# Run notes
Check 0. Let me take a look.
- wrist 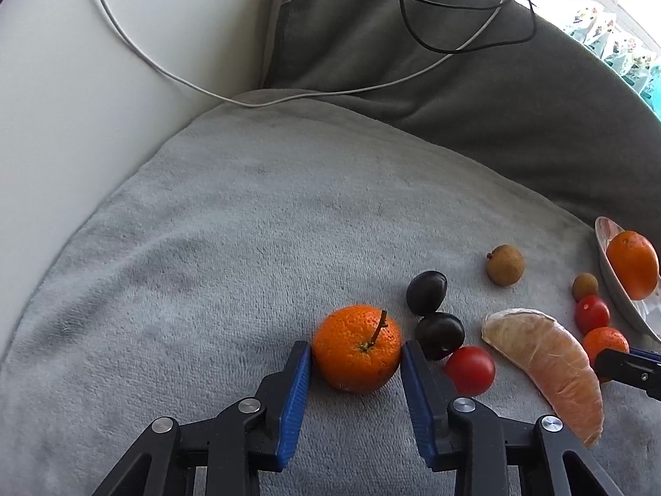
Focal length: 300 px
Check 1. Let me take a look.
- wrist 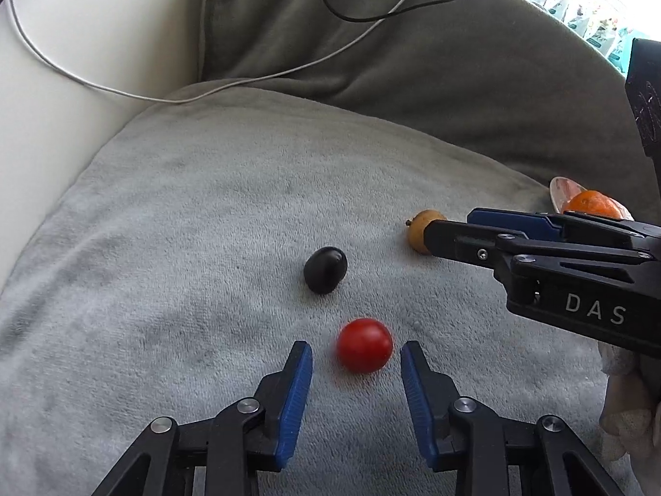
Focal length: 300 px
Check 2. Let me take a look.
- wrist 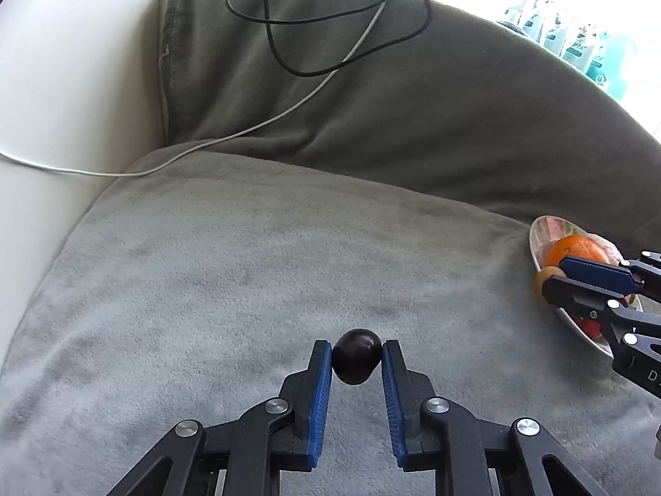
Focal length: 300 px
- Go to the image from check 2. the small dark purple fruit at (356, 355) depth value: 4.3 in
